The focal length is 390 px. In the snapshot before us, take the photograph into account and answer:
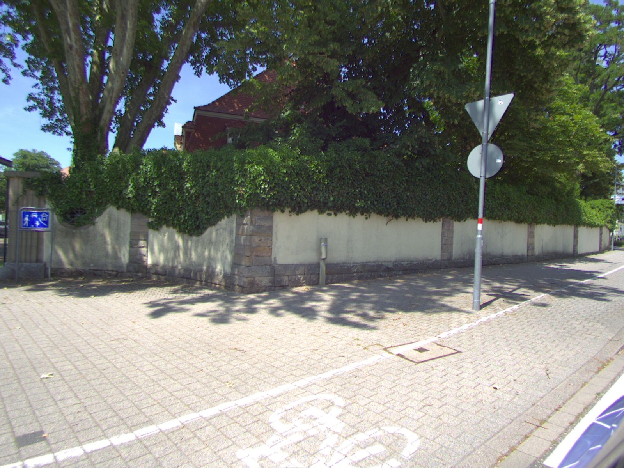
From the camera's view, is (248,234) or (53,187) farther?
(53,187)

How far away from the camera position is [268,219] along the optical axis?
8.34 metres

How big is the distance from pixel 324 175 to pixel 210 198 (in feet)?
8.74

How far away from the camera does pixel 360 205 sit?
379 inches

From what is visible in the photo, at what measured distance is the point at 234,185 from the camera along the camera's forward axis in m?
8.09

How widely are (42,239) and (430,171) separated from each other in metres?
11.1

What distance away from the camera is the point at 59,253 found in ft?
34.8

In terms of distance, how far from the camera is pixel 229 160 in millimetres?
8599

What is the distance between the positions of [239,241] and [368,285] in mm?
3081

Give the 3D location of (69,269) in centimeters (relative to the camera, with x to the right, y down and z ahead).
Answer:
(-684, 95, 1063)

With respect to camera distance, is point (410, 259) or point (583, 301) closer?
point (583, 301)

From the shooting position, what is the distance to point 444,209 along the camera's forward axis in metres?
11.4

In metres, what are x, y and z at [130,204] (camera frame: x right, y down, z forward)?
(-4.90, -0.76, 10.22)

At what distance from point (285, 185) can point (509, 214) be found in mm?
9309

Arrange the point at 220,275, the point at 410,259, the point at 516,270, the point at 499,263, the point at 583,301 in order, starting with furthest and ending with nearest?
the point at 499,263 → the point at 516,270 → the point at 410,259 → the point at 220,275 → the point at 583,301

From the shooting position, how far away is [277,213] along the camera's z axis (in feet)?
27.9

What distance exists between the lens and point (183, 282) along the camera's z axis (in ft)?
31.8

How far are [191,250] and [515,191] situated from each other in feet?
37.8

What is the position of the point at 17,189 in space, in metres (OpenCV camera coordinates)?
(-8.11, -1.18, 10.30)

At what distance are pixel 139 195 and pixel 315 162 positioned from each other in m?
4.87

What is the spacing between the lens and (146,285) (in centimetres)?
898

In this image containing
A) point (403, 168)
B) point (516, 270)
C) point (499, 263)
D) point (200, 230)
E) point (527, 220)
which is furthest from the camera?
point (527, 220)

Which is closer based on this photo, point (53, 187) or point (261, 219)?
point (261, 219)
